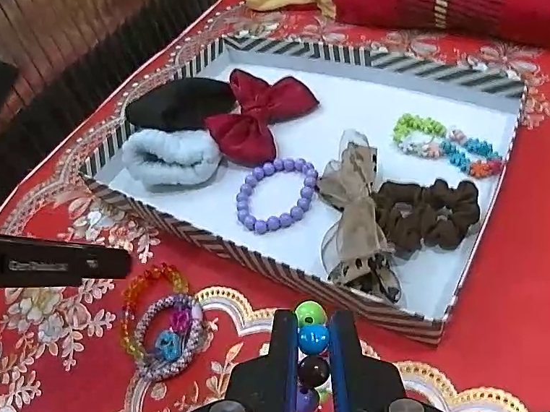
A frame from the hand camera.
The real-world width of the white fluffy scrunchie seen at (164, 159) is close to 1.7 inches.
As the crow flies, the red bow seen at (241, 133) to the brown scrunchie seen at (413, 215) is 6.6 inches.
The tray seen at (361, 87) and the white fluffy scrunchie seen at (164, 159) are 7.6 inches apart.
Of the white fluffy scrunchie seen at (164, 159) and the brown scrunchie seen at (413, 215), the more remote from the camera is the white fluffy scrunchie.
